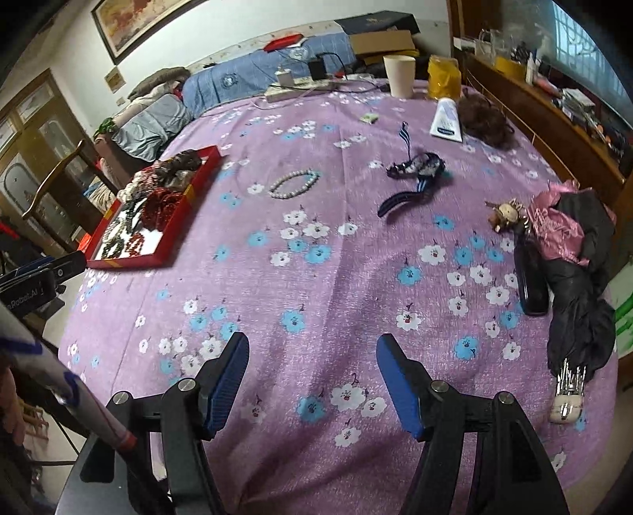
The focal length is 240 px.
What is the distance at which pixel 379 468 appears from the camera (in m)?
0.137

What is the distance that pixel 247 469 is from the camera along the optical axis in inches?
5.97

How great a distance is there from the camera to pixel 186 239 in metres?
0.314

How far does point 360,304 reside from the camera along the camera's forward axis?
214mm

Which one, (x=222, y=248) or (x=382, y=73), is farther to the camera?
(x=382, y=73)

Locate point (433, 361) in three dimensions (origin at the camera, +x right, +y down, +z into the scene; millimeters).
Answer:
(99, 73, 173)

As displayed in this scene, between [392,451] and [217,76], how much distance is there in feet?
7.085

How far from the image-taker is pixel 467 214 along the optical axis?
23.8 centimetres

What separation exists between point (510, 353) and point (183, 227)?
43.9cm

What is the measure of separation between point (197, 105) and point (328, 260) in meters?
2.059

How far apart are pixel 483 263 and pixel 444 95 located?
0.435 m

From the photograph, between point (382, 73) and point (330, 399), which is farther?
point (382, 73)

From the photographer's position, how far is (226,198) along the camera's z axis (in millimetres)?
342

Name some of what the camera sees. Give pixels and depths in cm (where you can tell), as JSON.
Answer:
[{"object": "blue striped watch", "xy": [415, 174], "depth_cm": 28.5}, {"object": "white pearl bracelet", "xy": [294, 183]}, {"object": "dark case", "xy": [531, 274]}, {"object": "keyring toy", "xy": [504, 216]}, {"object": "white cup", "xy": [400, 77], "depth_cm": 38.3}]

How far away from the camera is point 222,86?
135.6cm

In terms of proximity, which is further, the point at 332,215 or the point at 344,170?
the point at 344,170

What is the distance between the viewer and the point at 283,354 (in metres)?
0.204

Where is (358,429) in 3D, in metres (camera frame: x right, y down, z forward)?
(0.036, 0.121, 0.158)
